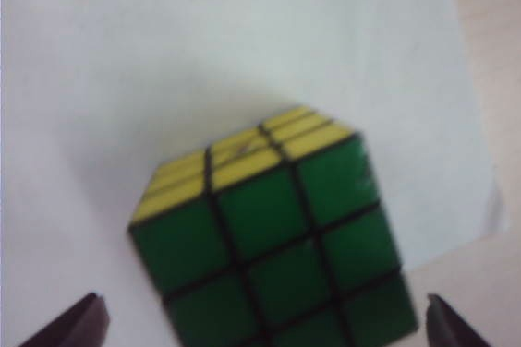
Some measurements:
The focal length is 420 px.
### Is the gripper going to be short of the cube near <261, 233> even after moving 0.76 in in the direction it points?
no

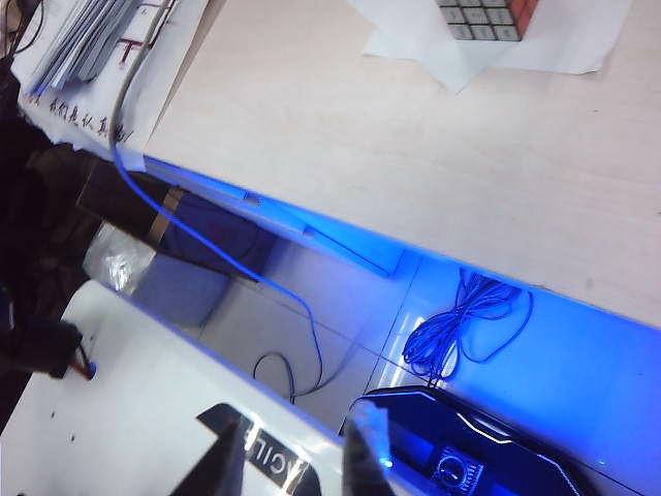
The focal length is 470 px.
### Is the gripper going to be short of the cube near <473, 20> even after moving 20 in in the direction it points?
no

